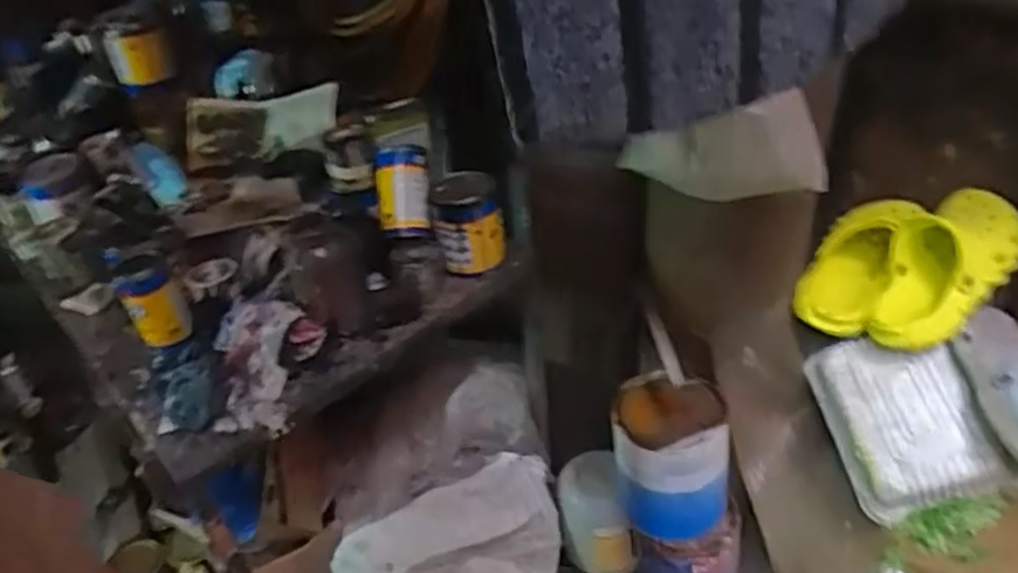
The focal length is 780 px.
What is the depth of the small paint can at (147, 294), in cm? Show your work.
Endpoints: (129, 256), (177, 344)
Physical span: about 14.1 cm
Apparent span = sqrt((177 - 129)^2 + (344 - 256)^2) = 100 px
Distance = focal length * physical span / apparent span = 780 * 14.1 / 100 = 110.0 cm
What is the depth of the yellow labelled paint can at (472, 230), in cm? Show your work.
Endpoints: (467, 171), (467, 275)
Physical span: about 15.9 cm
Apparent span = 275 - 171 = 104 px
Distance = focal length * physical span / apparent span = 780 * 15.9 / 104 = 119.2 cm
